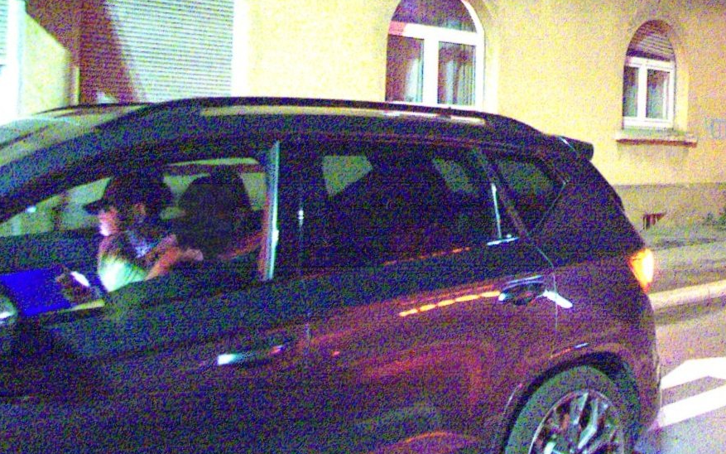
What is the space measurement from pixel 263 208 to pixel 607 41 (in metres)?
8.98

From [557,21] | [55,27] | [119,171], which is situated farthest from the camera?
[557,21]

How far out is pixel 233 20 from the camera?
775 centimetres

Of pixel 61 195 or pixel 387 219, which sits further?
pixel 387 219

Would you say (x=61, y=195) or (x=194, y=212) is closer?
(x=61, y=195)

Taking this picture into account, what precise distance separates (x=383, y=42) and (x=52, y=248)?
17.9 ft

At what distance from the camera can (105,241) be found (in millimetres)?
3249

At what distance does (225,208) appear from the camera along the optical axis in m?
2.65

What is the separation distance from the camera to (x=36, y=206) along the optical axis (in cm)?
209

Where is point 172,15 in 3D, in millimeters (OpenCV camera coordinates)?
(-1637, -1794, 7444)

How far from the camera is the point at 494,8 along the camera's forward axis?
9273 millimetres

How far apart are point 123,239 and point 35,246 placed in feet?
1.73

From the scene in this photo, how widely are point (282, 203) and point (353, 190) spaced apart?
0.28m

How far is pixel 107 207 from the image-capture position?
10.8 feet

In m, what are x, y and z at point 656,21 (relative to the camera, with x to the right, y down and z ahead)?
(4.28, -2.87, 11.37)

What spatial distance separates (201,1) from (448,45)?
10.6 feet

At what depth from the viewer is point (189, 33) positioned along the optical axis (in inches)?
296

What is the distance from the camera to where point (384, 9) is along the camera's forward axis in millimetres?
8398

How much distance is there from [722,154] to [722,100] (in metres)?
0.83

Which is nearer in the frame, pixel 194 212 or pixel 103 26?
pixel 194 212

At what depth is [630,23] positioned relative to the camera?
10.7 m

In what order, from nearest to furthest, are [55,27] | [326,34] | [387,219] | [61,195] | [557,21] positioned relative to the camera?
[61,195] < [387,219] < [55,27] < [326,34] < [557,21]

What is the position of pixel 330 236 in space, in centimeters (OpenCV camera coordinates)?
(-13, 4, 385)
